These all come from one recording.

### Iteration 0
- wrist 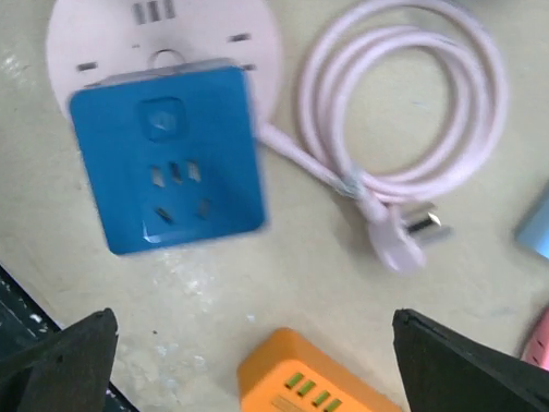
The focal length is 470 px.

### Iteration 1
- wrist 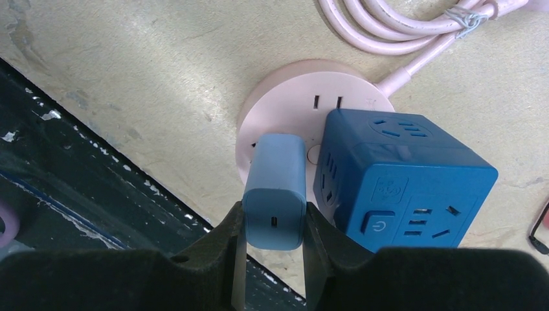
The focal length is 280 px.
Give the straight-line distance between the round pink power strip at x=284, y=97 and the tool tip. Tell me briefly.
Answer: Something like 2.3 inches.

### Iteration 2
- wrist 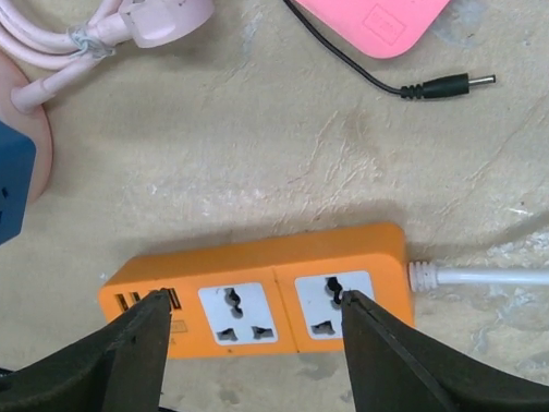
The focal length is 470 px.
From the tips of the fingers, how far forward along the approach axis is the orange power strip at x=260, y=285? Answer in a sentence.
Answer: The orange power strip at x=260, y=285 is 1.9 inches ahead.
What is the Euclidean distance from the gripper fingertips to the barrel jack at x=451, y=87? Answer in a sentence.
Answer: The barrel jack at x=451, y=87 is 4.7 inches away.
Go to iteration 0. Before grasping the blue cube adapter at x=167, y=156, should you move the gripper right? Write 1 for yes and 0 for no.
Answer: 0

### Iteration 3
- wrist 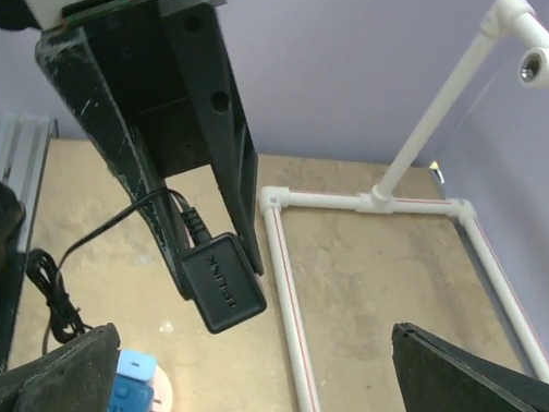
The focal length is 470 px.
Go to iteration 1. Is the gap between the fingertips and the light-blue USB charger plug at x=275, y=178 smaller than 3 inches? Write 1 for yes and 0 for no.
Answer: 1
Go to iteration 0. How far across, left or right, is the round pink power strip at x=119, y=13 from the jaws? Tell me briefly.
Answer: About 2.2 inches left, I think.
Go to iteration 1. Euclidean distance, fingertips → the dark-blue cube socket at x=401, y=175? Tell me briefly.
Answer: Roughly 2.6 inches.
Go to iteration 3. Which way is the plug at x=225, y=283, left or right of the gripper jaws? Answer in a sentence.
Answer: That's left.
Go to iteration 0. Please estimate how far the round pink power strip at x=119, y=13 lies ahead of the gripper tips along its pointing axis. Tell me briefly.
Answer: Around 4.4 inches to go.
